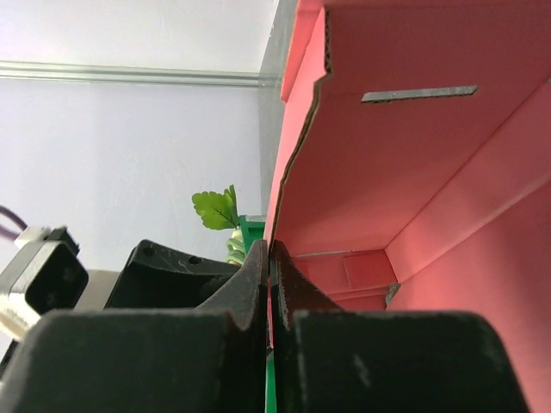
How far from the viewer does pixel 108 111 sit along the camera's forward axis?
0.818 meters

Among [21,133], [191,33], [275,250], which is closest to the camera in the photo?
[275,250]

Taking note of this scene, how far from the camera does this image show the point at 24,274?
0.187 m

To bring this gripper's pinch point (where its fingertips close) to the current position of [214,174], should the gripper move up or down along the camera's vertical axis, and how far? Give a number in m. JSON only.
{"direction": "up", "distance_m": 0.101}

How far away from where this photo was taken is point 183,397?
1.15 inches

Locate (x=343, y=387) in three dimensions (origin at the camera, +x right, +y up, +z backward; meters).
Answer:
(0.006, -0.016, -0.030)

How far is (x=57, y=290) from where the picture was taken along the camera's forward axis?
20.6cm

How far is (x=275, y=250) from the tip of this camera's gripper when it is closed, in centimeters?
1.9

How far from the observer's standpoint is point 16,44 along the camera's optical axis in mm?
702

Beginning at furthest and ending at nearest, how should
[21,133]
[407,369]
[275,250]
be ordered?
[21,133] > [275,250] > [407,369]

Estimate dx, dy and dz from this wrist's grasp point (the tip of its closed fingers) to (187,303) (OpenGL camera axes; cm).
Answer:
(-6.1, -5.2, -9.5)

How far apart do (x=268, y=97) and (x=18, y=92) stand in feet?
1.991

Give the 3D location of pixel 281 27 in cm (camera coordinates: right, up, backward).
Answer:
(1.2, 27.4, -50.8)

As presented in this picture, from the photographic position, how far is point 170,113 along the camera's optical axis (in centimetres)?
84.2

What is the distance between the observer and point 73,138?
80.3 centimetres

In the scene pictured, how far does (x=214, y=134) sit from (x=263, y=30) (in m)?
0.287

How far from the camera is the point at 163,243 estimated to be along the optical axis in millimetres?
824

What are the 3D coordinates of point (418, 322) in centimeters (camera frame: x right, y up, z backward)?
(1.5, -1.2, -3.3)

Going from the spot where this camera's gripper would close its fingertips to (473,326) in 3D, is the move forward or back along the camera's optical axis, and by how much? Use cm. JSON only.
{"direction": "back", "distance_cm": 11.6}

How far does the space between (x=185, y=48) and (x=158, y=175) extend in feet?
0.990

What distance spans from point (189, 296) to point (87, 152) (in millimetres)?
711

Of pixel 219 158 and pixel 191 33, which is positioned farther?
pixel 219 158

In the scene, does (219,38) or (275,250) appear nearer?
(275,250)

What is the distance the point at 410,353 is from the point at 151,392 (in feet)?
0.079

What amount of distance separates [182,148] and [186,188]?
0.335 ft

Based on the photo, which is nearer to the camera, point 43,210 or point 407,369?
point 407,369

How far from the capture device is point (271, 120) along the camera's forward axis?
0.632 metres
